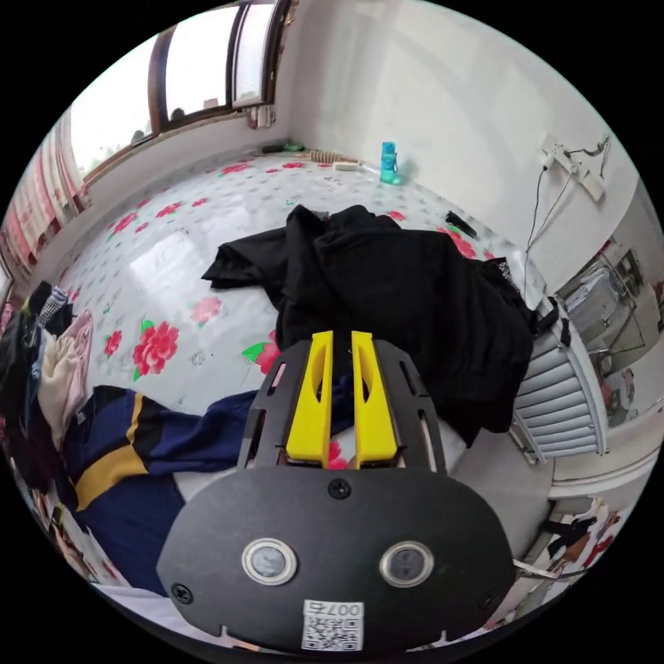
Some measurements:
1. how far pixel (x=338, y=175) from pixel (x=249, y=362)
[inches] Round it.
53in
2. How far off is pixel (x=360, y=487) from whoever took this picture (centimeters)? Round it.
5cm
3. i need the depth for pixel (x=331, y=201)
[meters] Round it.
0.84m
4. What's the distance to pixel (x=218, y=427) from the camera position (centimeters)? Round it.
35cm
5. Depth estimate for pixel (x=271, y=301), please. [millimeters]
513mm
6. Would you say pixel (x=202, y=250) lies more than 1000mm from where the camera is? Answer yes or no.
no
